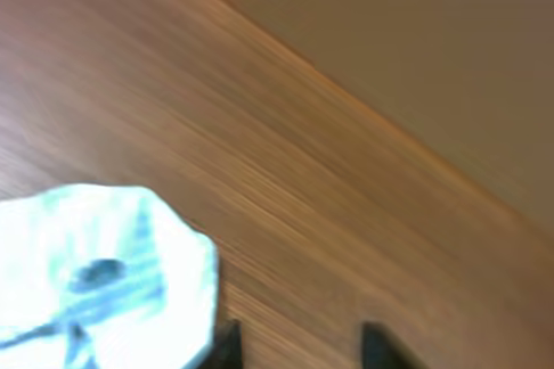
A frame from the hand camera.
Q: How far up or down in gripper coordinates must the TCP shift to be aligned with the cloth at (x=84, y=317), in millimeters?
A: down: 90 millimeters
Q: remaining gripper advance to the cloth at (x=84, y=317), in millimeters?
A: 106 millimeters
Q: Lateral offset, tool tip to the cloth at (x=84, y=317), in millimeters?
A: left: 142 millimeters
